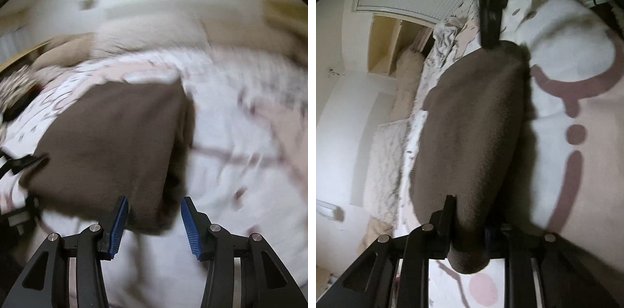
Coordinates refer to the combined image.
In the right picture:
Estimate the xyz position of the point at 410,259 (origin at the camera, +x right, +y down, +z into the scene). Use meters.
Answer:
(-0.024, 0.044, 0.044)

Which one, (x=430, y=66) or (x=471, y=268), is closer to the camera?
(x=471, y=268)

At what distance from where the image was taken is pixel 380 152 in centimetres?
79.3

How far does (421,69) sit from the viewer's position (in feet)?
3.22

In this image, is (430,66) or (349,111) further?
(349,111)

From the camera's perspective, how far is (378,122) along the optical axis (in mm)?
1166

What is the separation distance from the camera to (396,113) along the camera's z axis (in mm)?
935

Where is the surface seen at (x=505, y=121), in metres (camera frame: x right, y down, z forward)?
(0.022, -0.020, 0.087)

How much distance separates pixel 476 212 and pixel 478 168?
26 mm

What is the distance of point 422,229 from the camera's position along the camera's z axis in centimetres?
6.5

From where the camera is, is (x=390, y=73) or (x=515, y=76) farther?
(x=390, y=73)

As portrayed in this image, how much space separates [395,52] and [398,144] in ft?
3.38

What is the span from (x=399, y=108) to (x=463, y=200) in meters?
1.05

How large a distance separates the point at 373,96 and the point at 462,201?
1.60 metres

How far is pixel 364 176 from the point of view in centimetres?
101.6

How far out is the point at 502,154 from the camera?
0.09m

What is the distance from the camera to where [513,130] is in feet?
0.29
